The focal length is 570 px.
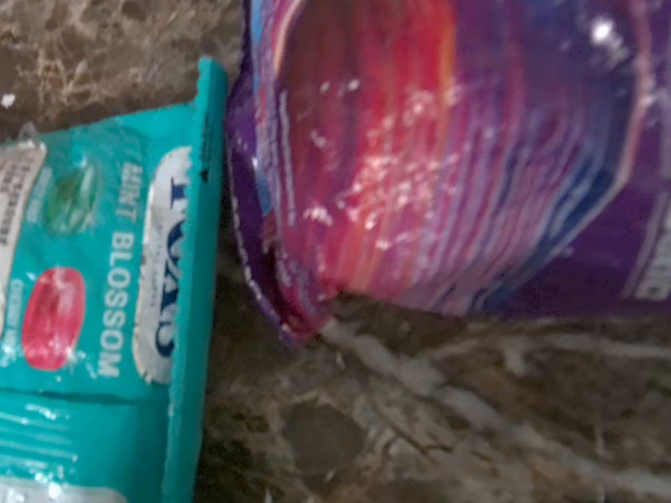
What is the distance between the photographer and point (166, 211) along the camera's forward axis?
10.5cm

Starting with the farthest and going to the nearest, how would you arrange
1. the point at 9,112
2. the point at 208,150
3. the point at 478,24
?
1. the point at 9,112
2. the point at 208,150
3. the point at 478,24

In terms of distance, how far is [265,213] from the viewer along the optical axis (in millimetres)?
100

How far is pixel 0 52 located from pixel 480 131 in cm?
13.0

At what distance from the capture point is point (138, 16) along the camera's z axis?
13.6 centimetres

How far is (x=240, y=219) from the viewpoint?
0.101 metres

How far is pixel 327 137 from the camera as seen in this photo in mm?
86

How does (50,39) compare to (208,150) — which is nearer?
(208,150)

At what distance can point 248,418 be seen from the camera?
12.1cm

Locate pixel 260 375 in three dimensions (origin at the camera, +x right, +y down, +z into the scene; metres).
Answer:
(-0.017, 0.025, 0.121)

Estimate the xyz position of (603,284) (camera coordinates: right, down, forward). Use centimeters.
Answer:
(3.5, 0.4, 9.0)

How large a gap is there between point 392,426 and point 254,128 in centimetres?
6.1

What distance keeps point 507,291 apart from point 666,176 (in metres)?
0.023

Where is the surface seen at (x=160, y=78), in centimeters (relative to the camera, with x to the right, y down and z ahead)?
(-4.3, -4.0, 13.3)

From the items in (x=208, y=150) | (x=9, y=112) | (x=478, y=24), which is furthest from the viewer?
(x=9, y=112)

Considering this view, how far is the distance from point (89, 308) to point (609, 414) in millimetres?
94

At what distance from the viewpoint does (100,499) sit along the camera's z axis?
9.5cm

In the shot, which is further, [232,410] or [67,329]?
[232,410]

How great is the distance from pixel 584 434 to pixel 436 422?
24mm

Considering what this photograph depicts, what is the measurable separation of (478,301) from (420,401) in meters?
0.030

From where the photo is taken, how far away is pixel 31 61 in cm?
13.8

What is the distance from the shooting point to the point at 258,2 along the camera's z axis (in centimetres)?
9.5

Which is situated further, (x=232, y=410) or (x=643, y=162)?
(x=232, y=410)
